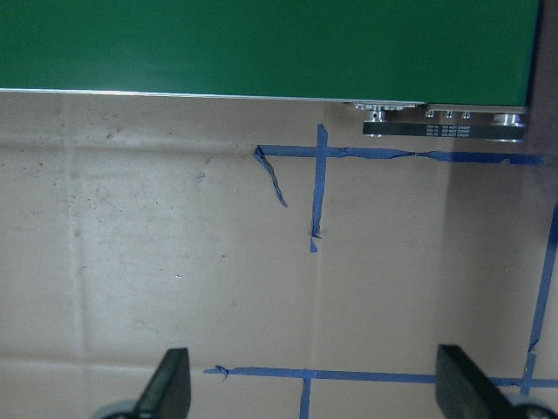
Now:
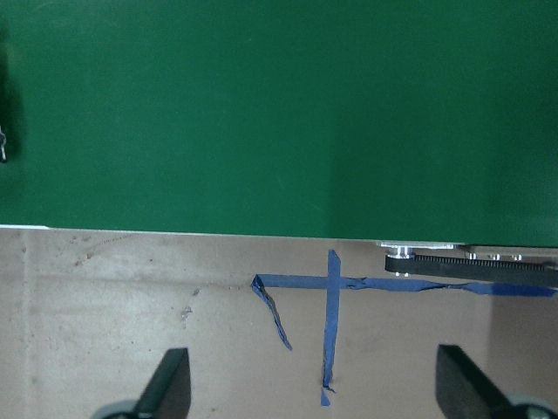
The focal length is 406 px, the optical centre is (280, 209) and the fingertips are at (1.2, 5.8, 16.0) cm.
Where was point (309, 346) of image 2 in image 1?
[301, 204]
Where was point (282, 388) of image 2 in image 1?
[279, 238]
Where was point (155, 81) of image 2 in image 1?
out of view
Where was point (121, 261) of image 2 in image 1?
[146, 134]
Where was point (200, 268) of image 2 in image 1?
[212, 140]
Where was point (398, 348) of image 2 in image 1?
[373, 205]
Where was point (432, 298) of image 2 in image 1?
[402, 165]
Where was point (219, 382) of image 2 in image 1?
[228, 234]
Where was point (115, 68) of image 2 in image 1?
out of view
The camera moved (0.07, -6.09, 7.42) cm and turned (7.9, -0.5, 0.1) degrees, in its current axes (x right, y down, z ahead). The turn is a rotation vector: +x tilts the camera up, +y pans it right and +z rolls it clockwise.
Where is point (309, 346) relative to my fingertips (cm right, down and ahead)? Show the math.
Same point in image 1: (301, 204)
Lens distortion: small
With the camera's turn undone = (301, 204) rotated by (-7.9, 0.5, -0.1) degrees = (305, 260)
Shift in y = 260 - 346 = -86 px
Pixels from centre = 260 - 209 = 51 px
Depth = (focal length * move down - pixels from centre * move ahead) / shift = (406 * (-6.09) - 51 * 7.42) / (-86) = (-2472.54 - 378.42) / (-86) = -2850.96 / (-86) = 33.2 cm
Right of the camera = (x - centre x) * depth / focal length = (309 - 280) * 33.2 / 406 = 2.4 cm
Down from the camera = (y - centre y) * depth / focal length = (346 - 209) * 33.2 / 406 = 11.2 cm
Offset = (right, down, depth) - fingertips = (2.4, 11.2, 33.2) - (1.2, 5.8, 16.0) = (1.2, 5.4, 17.2) cm
Between the fingers? no
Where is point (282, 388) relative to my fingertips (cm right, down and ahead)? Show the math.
Same point in image 1: (279, 238)
Lens distortion: small
With the camera's turn undone = (279, 238) rotated by (-7.9, 0.5, -0.1) degrees = (283, 295)
Shift in y = 295 - 388 = -93 px
Pixels from centre = 295 - 209 = 86 px
Depth = (focal length * move down - pixels from centre * move ahead) / shift = (406 * (-6.09) - 86 * 7.42) / (-93) = (-2472.54 - 638.12) / (-93) = -3110.66 / (-93) = 33.4 cm
Right of the camera = (x - centre x) * depth / focal length = (282 - 280) * 33.4 / 406 = 0.2 cm
Down from the camera = (y - centre y) * depth / focal length = (388 - 209) * 33.4 / 406 = 14.7 cm
Offset = (right, down, depth) - fingertips = (0.2, 14.7, 33.4) - (1.2, 5.8, 16.0) = (-1.0, 8.9, 17.4) cm
Between the fingers? no
